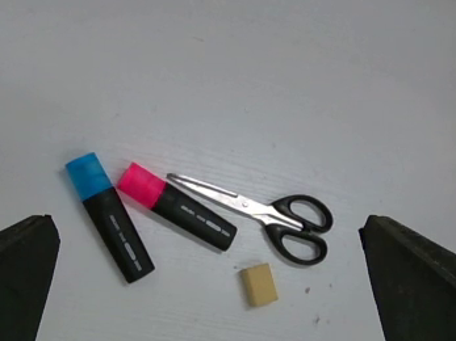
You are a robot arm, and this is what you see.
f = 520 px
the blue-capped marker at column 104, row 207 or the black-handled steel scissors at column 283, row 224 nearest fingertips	The blue-capped marker.
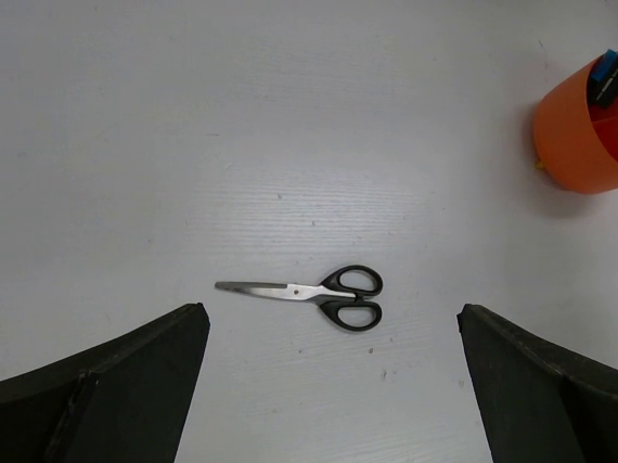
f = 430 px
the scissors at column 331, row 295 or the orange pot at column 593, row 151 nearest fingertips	The scissors.
